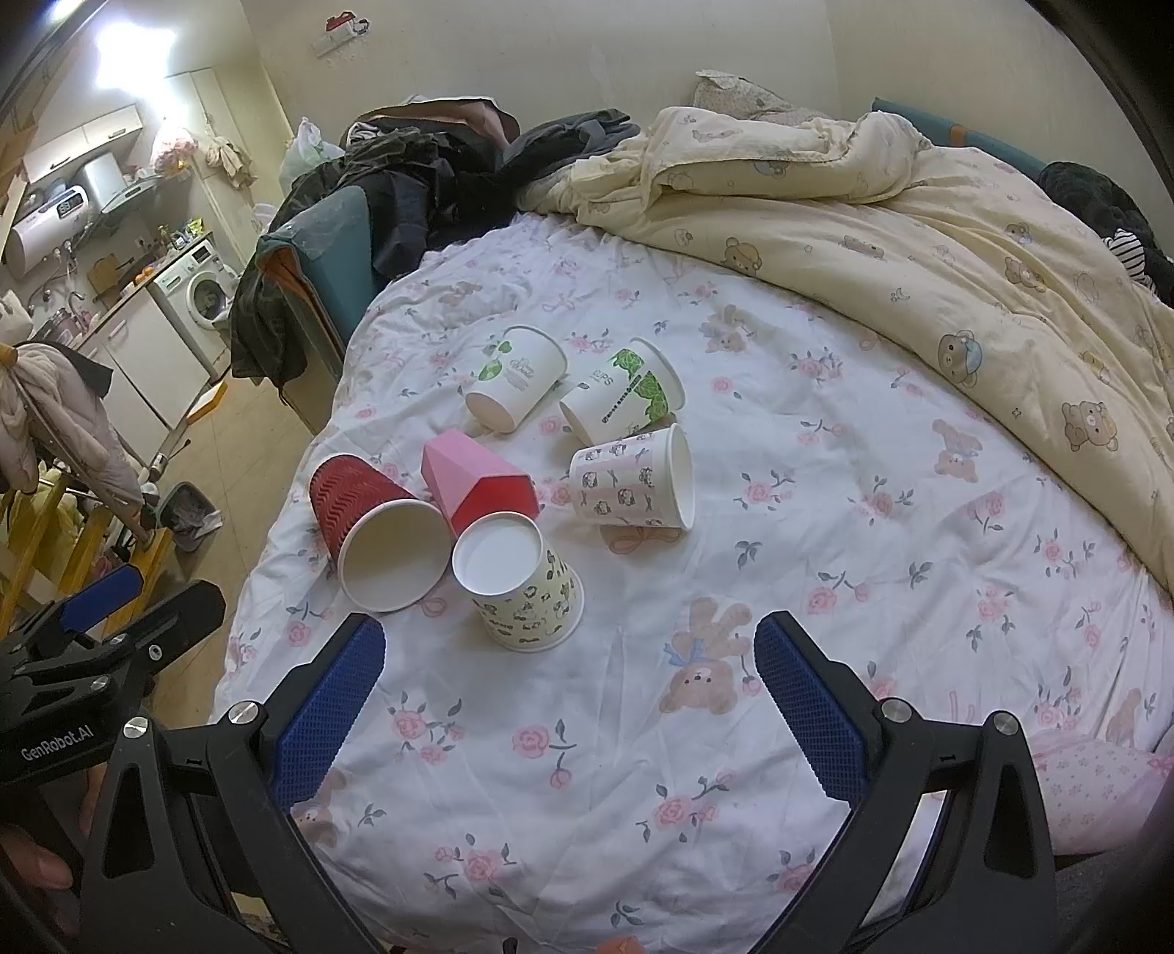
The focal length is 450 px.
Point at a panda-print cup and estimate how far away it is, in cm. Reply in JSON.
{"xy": [633, 481], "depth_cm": 27.1}
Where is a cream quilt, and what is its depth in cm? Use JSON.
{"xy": [853, 183], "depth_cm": 41.4}
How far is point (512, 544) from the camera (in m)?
0.24
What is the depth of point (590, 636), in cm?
27.1
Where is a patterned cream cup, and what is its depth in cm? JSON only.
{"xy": [527, 594], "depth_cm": 23.4}
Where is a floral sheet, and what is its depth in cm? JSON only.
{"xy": [548, 800], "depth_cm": 20.3}
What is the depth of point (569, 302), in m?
0.53
